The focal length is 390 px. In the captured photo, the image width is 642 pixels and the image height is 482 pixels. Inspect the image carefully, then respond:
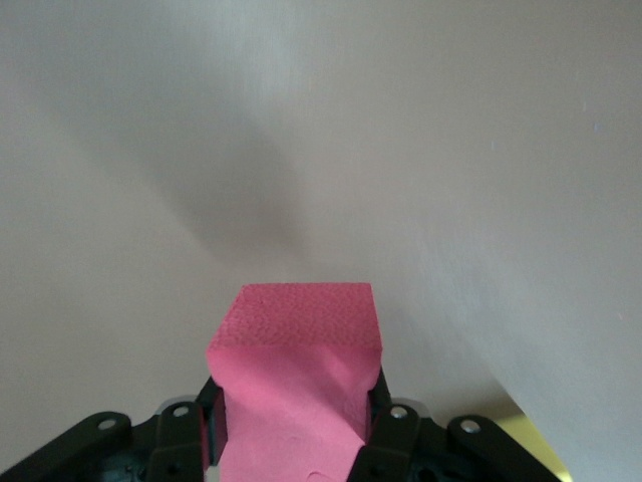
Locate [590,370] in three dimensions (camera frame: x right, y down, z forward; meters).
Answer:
(0.213, 0.100, 0.309)

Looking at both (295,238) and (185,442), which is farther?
(295,238)

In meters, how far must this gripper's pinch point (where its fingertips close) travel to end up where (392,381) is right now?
0.17

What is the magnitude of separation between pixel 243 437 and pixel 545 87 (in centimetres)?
27.5

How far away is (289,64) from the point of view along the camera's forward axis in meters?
0.26

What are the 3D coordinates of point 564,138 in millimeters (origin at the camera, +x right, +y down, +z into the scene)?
(165, -74, 265)

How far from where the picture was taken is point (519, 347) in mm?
304

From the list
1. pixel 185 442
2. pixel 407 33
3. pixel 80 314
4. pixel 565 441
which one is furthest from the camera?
pixel 565 441

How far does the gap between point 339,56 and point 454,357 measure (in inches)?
9.38

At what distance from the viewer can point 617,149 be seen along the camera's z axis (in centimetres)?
26.7

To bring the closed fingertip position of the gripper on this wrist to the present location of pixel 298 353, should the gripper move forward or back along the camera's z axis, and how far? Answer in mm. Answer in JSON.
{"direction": "back", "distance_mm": 32}

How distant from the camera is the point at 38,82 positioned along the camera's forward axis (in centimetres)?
25.9

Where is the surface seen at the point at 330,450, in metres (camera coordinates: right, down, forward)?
(0.002, 0.075, 0.141)

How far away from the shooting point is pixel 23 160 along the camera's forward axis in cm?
27.2

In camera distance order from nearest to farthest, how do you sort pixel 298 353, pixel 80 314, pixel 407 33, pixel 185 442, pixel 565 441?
1. pixel 185 442
2. pixel 298 353
3. pixel 407 33
4. pixel 80 314
5. pixel 565 441

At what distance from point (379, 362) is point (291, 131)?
18.1cm

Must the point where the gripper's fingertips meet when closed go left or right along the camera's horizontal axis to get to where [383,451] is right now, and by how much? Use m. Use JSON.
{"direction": "right", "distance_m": 0.024}

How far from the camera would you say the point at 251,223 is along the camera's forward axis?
0.28 meters

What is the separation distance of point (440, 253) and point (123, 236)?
23.4 centimetres

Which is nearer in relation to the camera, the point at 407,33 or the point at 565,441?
the point at 407,33

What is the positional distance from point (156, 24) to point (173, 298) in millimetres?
190

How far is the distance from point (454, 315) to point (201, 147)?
0.735 feet

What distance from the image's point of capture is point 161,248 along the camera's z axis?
0.941 ft

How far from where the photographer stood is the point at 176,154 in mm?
270

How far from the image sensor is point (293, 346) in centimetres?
13.2

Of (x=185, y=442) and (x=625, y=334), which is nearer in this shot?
(x=185, y=442)

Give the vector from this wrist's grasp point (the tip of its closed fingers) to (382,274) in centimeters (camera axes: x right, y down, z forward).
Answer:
(5.4, -4.0, 12.6)
